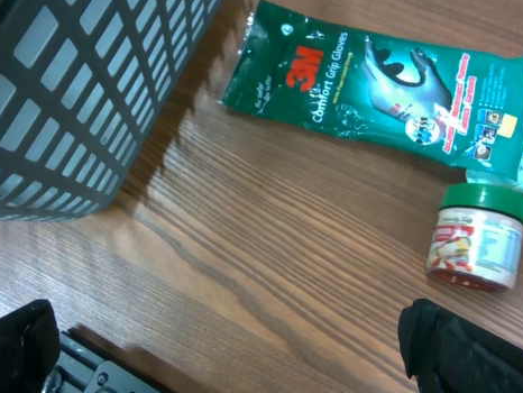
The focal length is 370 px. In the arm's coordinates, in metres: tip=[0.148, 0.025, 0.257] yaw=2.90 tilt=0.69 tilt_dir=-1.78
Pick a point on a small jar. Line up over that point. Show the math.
Small jar: pixel (474, 256)
Where the gripper would land: (239, 290)
Offset right in the picture ≈ 0.198 m
Offset up in the picture ≈ 0.031 m
Picture right, in the arm's axes = (cos(yaw), sin(yaw)) = (cos(2.90), sin(2.90)) = (-0.971, 0.239)
Picture up, in the arm's axes = (-sin(yaw), cos(yaw)) = (-0.239, -0.971)
Move = offset right · picture right + offset up · picture up = 0.198 · (-0.971, 0.239) + 0.031 · (-0.239, -0.971) = (-0.200, 0.017) m
Goal = tip + move = (0.148, 0.025) + (-0.200, 0.017) = (-0.052, 0.042) m
Distance to move = √((-0.200)² + 0.017²) = 0.201 m
Lined up already (within 0.02 m)? 0.201 ≥ 0.02, so no
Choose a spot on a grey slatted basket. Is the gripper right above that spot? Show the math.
Grey slatted basket: pixel (25, 133)
Where the gripper would land: (239, 290)
Offset right in the picture ≈ -0.107 m
Offset up in the picture ≈ 0.081 m
Picture right, in the arm's axes = (cos(yaw), sin(yaw)) = (cos(2.90), sin(2.90)) = (-0.971, 0.239)
Picture up, in the arm's axes = (-sin(yaw), cos(yaw)) = (-0.239, -0.971)
Move = offset right · picture right + offset up · picture up = -0.107 · (-0.971, 0.239) + 0.081 · (-0.239, -0.971) = (0.085, -0.104) m
Goal = tip + move = (0.148, 0.025) + (0.085, -0.104) = (0.233, -0.079) m
Distance to move = √(0.085² + (-0.104)²) = 0.134 m
Lined up (within 0.02 m)? 0.134 ≥ 0.02, so no
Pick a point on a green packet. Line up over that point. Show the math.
Green packet: pixel (427, 99)
Where the gripper would land: (239, 290)
Offset right in the picture ≈ 0.189 m
Offset up in the picture ≈ 0.190 m
Picture right, in the arm's axes = (cos(yaw), sin(yaw)) = (cos(2.90), sin(2.90)) = (-0.971, 0.239)
Picture up, in the arm's axes = (-sin(yaw), cos(yaw)) = (-0.239, -0.971)
Move = offset right · picture right + offset up · picture up = 0.189 · (-0.971, 0.239) + 0.190 · (-0.239, -0.971) = (-0.229, -0.139) m
Goal = tip + move = (0.148, 0.025) + (-0.229, -0.139) = (-0.081, -0.114) m
Distance to move = √((-0.229)² + (-0.139)²) = 0.268 m
Lined up already (within 0.02 m)? 0.268 ≥ 0.02, so no
